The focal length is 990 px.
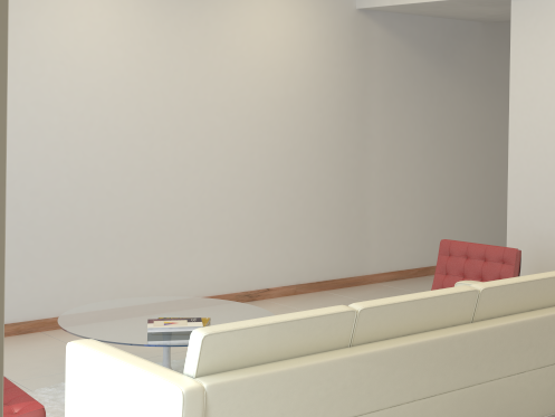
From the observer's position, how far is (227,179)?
8946mm

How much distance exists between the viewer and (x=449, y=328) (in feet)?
15.4

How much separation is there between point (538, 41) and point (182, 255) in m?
3.55

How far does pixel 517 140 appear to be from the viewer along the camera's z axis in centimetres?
820

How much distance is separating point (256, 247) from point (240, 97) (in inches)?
54.3

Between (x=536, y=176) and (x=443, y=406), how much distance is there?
382cm

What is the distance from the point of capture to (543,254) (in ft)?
26.5

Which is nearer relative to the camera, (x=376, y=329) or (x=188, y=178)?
(x=376, y=329)

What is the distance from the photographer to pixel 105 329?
20.6 feet

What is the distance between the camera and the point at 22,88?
7766 millimetres

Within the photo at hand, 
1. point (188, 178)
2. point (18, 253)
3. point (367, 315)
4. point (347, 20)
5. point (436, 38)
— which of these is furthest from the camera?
point (436, 38)

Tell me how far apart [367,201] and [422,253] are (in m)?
0.99

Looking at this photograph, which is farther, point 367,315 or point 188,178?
point 188,178

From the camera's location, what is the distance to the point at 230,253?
9.04m

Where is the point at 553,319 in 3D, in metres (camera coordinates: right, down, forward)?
(1.42, 0.57, 5.05)

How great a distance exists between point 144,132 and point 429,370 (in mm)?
4467

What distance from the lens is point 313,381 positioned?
4.14 meters

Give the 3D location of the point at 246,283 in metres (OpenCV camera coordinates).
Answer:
(-0.27, 0.67, 9.17)

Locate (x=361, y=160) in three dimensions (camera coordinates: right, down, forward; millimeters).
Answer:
(836, -478, 9867)

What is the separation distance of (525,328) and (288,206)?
15.2 ft

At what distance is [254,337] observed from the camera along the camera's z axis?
400cm

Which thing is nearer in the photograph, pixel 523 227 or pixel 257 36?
pixel 523 227

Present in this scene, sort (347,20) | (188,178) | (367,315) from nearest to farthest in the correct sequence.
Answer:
(367,315)
(188,178)
(347,20)
